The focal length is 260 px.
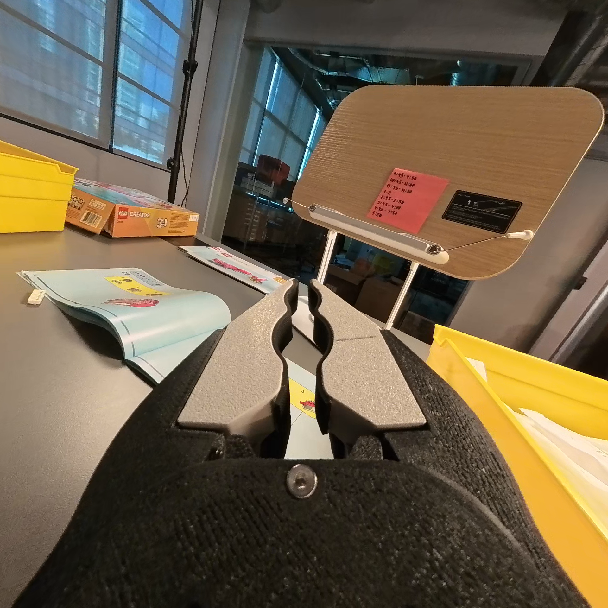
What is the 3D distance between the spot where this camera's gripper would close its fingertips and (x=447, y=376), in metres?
0.137

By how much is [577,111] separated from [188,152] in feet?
12.707

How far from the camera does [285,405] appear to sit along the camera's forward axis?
79 mm

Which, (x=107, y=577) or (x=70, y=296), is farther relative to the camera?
(x=70, y=296)

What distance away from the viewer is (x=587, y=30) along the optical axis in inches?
70.59

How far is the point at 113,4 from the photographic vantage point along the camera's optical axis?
2243 millimetres

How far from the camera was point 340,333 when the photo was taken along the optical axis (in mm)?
94

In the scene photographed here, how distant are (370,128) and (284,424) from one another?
43.3 centimetres

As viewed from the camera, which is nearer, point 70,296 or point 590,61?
point 70,296

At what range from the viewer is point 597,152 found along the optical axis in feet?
8.760

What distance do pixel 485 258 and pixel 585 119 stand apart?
0.169 metres

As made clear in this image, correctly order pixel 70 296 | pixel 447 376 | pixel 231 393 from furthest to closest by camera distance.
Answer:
pixel 70 296
pixel 447 376
pixel 231 393

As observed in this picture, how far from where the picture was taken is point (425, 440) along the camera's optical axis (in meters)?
0.061

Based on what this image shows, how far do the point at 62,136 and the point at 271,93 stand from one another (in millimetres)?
2980

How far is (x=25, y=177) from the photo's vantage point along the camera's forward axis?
333mm

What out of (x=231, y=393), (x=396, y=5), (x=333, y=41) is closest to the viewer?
(x=231, y=393)

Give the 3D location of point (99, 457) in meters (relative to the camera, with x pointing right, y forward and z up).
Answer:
(-0.112, 0.140, -0.084)

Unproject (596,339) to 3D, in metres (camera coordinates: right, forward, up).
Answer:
(2.245, 1.958, -0.271)

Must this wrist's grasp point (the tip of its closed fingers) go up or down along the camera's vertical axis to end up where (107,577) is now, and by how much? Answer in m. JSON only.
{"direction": "down", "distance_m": 0.056}

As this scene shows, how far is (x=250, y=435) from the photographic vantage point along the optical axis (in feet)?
0.223

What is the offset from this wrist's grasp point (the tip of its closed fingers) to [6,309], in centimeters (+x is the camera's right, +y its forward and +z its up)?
(-25.4, 6.5, -1.8)

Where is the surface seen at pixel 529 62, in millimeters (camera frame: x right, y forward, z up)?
(1722, 1946, 1842)

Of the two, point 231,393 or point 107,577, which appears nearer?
point 107,577

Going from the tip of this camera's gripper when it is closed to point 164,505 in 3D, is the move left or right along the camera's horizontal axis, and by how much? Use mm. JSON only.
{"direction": "left", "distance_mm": 25}

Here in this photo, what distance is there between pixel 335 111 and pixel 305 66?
452.7 cm

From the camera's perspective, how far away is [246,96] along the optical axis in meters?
3.192

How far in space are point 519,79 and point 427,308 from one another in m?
2.694
